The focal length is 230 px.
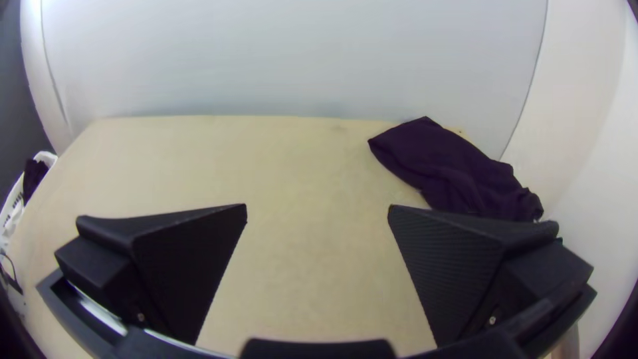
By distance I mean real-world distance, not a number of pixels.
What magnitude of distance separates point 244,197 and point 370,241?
0.615ft

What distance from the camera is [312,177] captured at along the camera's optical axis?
35.4 centimetres

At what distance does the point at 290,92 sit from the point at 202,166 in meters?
0.259

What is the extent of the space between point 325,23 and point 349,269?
44.0cm

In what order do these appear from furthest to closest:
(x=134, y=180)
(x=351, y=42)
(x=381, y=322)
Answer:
(x=351, y=42)
(x=134, y=180)
(x=381, y=322)

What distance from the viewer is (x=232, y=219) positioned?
0.291ft

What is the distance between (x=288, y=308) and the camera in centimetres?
19.9

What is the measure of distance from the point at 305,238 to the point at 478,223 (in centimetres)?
24.2

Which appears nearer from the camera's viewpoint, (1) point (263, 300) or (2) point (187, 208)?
(1) point (263, 300)

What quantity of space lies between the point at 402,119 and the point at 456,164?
0.239m

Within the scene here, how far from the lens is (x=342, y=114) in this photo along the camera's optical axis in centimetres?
54.1

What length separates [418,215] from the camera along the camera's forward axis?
0.257ft

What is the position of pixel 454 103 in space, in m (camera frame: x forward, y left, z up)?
(0.509, -0.349, 0.127)

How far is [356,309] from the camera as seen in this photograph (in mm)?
198

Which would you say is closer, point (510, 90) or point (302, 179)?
point (302, 179)

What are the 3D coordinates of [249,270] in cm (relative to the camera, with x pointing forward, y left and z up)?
(23.2, 8.2, -13.8)

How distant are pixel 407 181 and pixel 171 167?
418 millimetres

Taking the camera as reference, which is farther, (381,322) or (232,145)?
(232,145)

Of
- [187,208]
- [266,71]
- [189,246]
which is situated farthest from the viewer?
[266,71]

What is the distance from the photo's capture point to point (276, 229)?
28.1cm

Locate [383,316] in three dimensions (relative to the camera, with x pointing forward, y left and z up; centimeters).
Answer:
(19.0, -6.7, -17.4)

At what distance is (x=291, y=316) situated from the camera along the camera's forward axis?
0.631 feet

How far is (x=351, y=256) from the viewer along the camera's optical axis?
251mm
